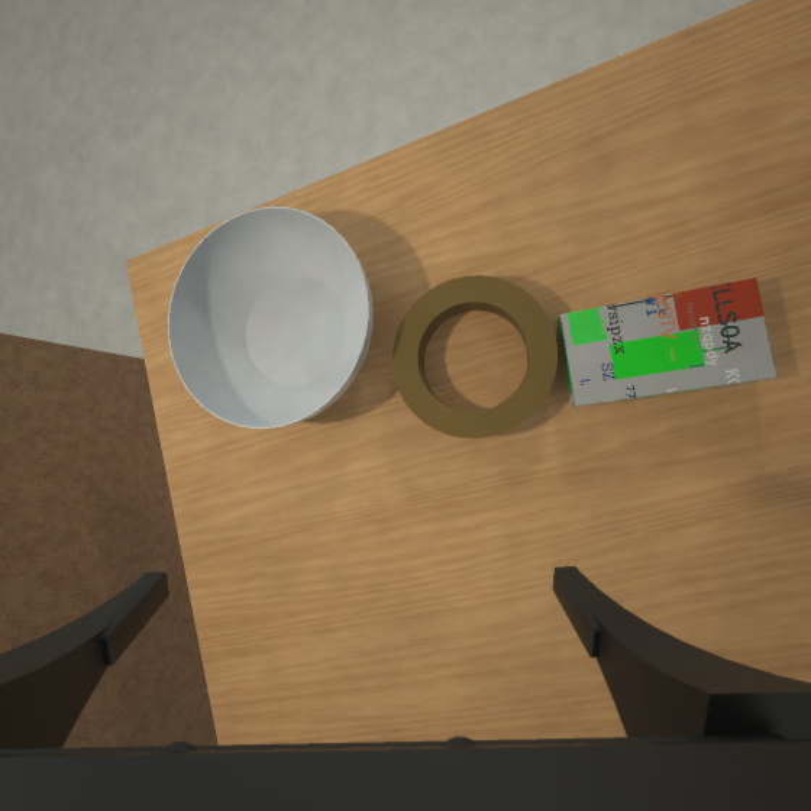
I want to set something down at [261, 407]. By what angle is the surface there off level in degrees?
47 degrees
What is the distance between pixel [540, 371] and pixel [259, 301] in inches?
9.2 inches
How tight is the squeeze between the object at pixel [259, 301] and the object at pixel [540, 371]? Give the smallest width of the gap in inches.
0.7 inches
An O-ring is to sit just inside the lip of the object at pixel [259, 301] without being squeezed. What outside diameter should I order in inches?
6.2 inches
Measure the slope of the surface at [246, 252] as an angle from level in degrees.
51 degrees
